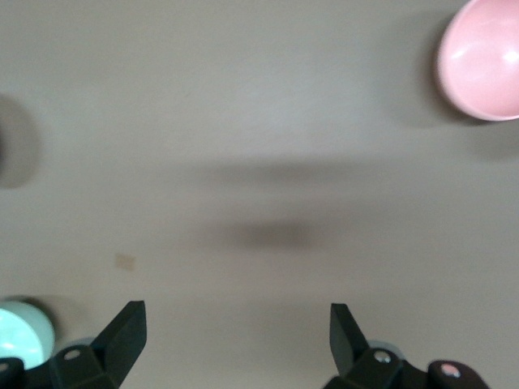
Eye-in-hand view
Operator: Give the along-axis distance from the fingertip plane to the pink bowl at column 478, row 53. Round it.
Robot: Around 0.22 metres
Operator: how far left or right do the fingers have to go to be in line with the pink bowl
Round it.
Robot: 0.26 metres right
